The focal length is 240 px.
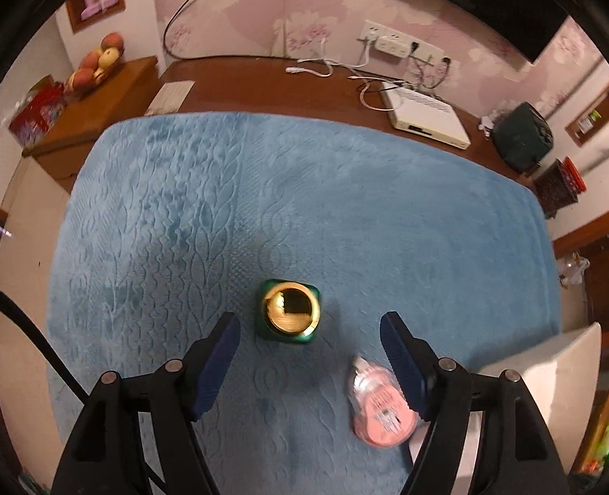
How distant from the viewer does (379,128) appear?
66.3 centimetres

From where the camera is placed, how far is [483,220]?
0.223m

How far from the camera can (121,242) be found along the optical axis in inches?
6.22

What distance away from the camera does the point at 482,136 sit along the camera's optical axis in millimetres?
800

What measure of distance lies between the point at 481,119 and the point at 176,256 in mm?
1339

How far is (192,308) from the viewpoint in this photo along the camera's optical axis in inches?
6.09

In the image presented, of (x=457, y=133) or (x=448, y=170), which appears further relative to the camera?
(x=457, y=133)

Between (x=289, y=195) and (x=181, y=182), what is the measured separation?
0.303 ft

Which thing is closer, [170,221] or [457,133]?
[170,221]

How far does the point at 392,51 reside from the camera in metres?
0.640

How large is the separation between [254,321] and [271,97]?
28.07 inches

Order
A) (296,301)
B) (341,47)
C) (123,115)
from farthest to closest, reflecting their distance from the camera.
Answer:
(341,47) > (123,115) > (296,301)

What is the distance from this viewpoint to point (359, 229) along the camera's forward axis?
19.3cm

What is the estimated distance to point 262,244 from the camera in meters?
0.177

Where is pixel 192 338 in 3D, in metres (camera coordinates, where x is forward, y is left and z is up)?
(0.148, 0.078, -0.062)

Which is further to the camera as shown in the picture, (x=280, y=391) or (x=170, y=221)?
(x=170, y=221)

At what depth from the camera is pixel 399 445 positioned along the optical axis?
5.52 inches

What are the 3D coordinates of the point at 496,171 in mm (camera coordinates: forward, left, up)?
(742, -791, 321)

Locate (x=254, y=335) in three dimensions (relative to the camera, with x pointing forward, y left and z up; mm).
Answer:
(156, 34, -60)

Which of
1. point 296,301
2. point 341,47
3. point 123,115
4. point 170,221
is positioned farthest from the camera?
point 341,47

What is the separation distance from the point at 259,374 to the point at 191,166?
6.88 inches

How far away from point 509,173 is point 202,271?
1.211 m

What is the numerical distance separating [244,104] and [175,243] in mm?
626
